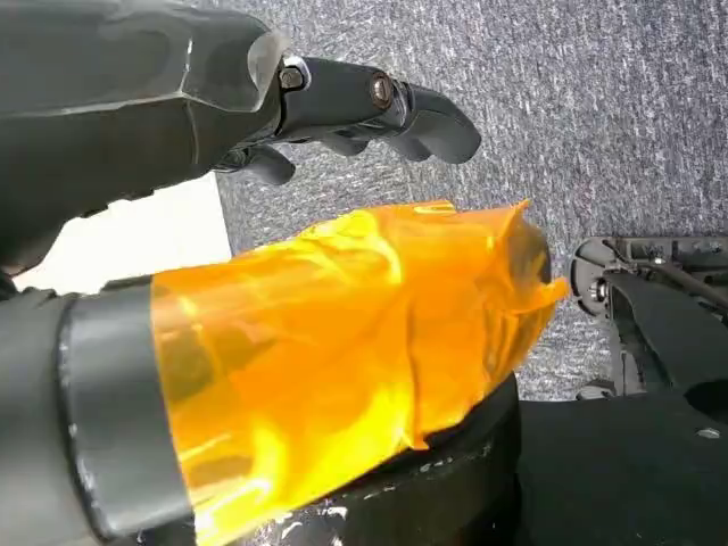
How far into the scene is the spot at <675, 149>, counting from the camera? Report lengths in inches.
17.6 inches
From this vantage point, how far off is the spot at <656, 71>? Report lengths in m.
0.444 metres
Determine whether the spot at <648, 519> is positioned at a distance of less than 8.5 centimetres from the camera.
no
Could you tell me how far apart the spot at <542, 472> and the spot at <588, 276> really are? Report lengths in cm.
41.6 centimetres
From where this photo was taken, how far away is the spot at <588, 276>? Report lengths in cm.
51.5 centimetres
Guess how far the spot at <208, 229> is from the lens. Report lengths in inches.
37.2 inches
